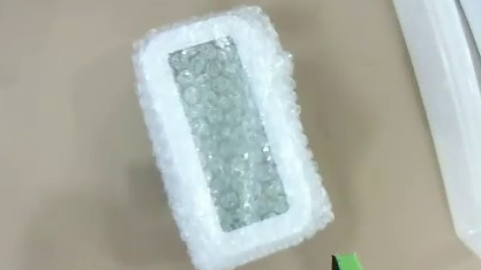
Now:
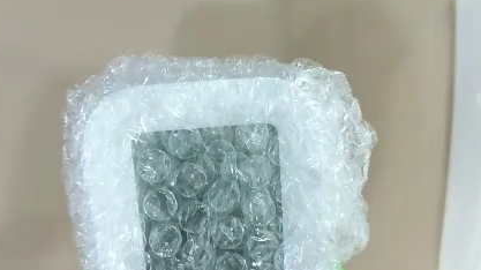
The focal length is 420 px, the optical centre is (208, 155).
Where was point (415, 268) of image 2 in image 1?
[432, 234]
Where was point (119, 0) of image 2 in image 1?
[82, 51]
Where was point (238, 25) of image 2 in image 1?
hidden
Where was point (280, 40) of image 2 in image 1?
hidden
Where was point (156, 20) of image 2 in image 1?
[118, 60]
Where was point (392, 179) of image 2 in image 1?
[378, 150]
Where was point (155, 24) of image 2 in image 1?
[118, 64]
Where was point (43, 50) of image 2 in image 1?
[26, 111]
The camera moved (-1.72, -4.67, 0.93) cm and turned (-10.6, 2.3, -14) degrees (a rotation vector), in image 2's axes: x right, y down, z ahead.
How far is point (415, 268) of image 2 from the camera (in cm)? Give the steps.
Match in image 1: (432, 234)
Lens distortion: too large to triangulate
Estimated depth: about 31.4 cm
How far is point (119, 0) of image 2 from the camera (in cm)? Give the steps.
Match in image 1: (82, 51)
Lens distortion: too large to triangulate
Estimated depth: about 25.2 cm
